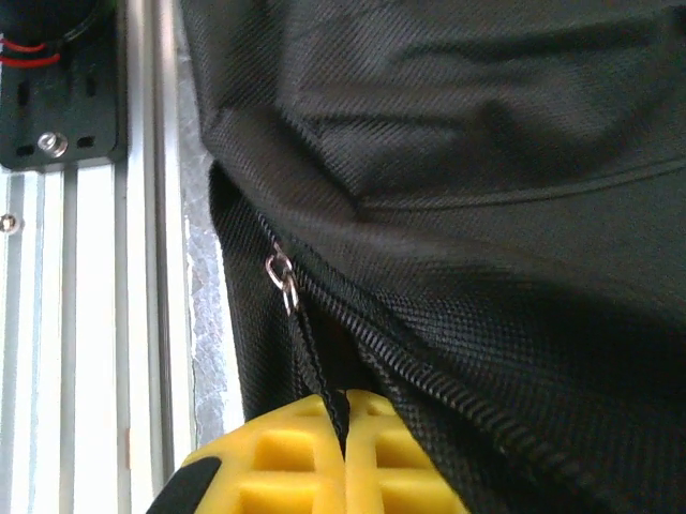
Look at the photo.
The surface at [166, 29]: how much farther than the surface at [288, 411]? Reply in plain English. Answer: 17.0 centimetres.
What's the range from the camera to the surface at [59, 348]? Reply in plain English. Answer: 21.8 centimetres.
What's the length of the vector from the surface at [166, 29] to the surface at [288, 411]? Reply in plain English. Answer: It comes to 25.7 centimetres.
